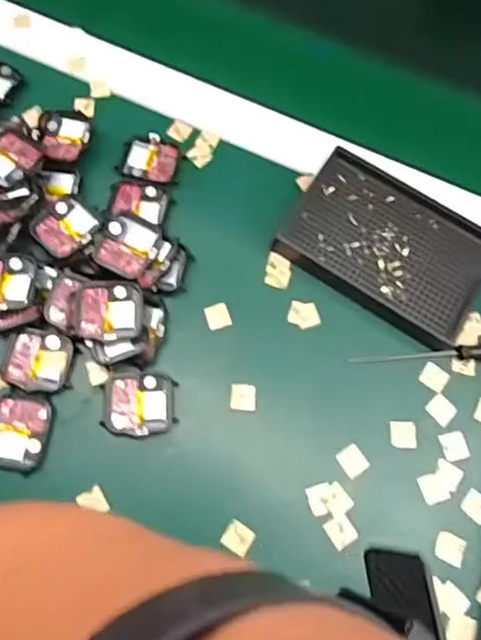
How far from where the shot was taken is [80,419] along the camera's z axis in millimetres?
373

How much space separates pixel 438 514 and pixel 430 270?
15.6 centimetres

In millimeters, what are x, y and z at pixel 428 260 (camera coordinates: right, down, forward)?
(131, -43, 407)

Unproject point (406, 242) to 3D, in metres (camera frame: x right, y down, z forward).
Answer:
(0.117, -0.056, 0.409)

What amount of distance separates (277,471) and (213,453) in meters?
0.04

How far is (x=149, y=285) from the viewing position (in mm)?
384

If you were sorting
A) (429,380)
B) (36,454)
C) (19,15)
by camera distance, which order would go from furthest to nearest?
(19,15) > (429,380) > (36,454)

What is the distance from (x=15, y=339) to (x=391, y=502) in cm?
26.1

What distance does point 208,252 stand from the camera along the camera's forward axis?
16.15 inches

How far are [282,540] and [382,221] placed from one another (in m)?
0.22

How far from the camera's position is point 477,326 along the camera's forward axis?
1.350 feet

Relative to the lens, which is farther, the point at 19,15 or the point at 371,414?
the point at 19,15

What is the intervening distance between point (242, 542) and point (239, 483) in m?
0.03

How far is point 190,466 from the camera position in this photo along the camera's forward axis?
14.90 inches

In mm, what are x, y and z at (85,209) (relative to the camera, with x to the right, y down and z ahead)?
(-108, -77, 387)

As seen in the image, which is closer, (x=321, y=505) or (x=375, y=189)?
(x=321, y=505)

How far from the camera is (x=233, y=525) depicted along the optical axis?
1.213 ft

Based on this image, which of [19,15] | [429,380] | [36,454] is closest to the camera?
[36,454]

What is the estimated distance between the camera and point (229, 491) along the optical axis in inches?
14.86

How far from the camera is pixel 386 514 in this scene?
37.9 cm

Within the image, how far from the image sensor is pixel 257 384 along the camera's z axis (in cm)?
39.4

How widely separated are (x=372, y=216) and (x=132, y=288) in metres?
0.18

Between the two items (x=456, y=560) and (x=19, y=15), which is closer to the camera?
(x=456, y=560)
